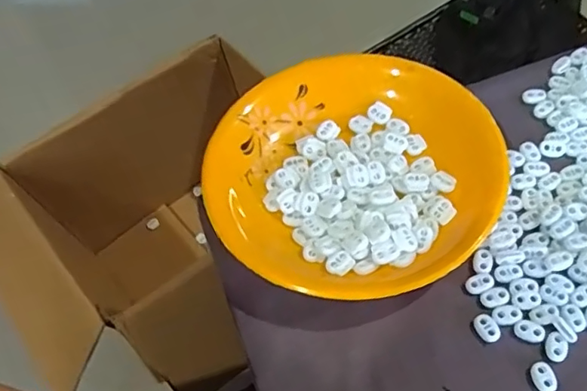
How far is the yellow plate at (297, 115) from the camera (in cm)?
44.4
